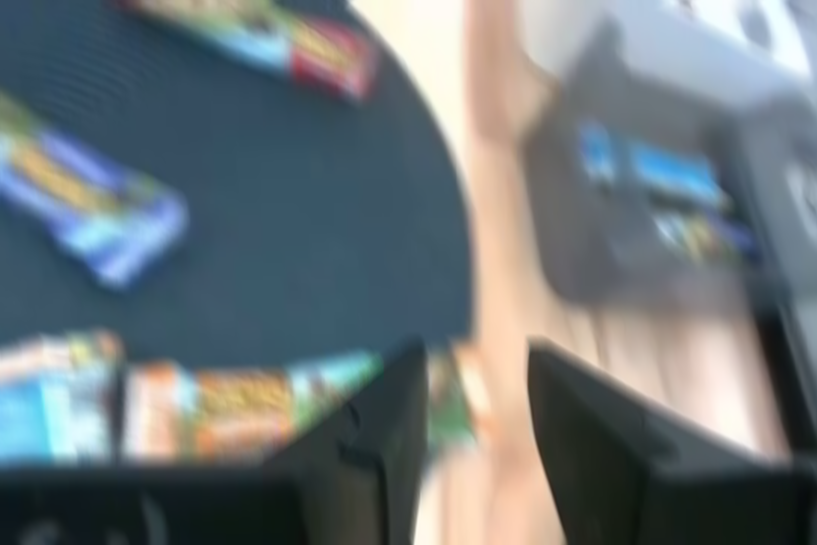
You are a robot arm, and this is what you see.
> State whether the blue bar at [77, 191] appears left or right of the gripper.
Left.
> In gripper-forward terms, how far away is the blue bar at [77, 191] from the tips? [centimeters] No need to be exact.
7 cm.
